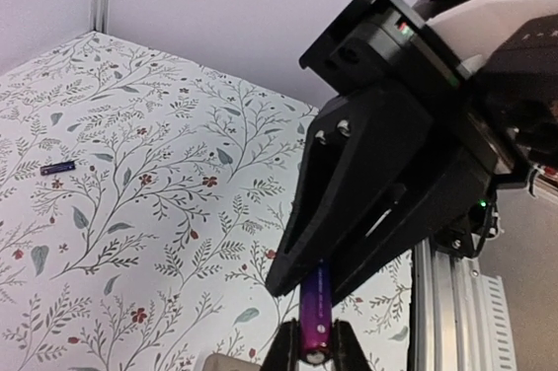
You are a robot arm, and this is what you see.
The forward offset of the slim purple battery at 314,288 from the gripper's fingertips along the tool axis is 1.2 centimetres.
